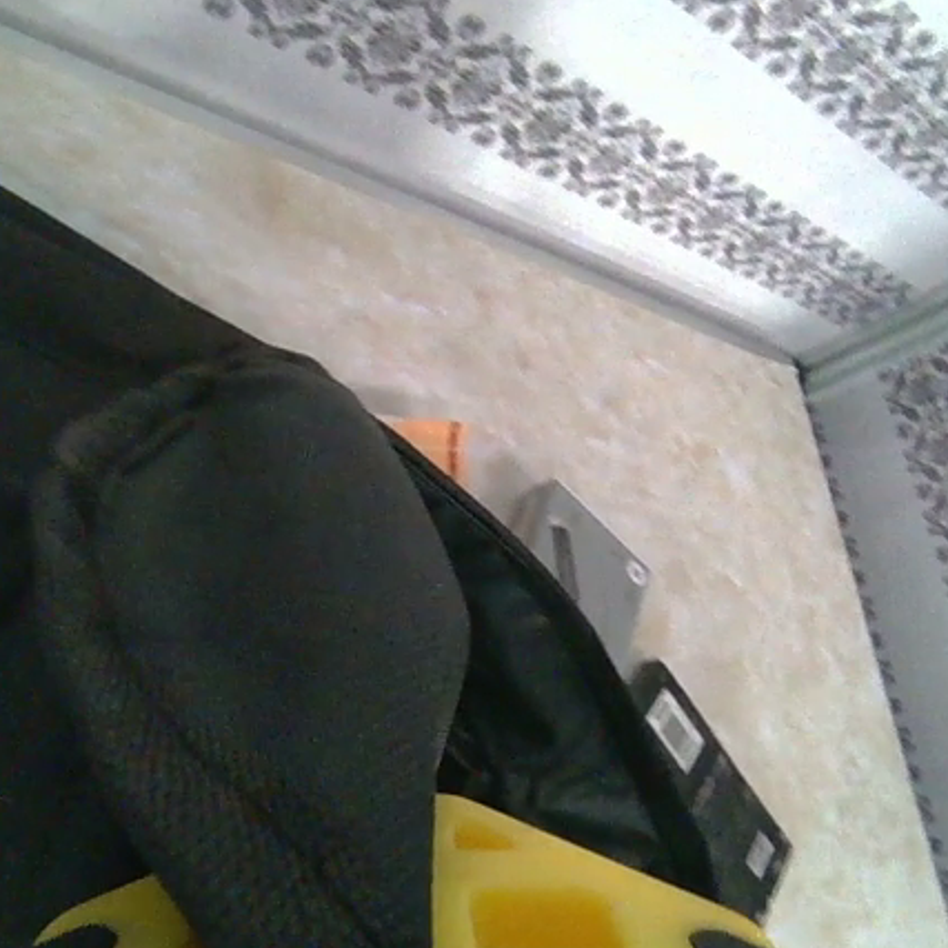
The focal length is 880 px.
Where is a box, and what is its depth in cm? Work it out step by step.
Location: (749, 844)
Opposite edges: (657, 662), (770, 901)
Size in pixels = √((770 - 657)² + (901 - 662)²) = 264 px
Physical size ≈ 15.0 cm
Distance from the camera = focal length × physical size / size in pixels = 880 × 15.0 / 264 = 50.0 cm
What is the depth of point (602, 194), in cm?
60.3
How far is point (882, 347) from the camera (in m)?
0.809
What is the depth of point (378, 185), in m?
0.544
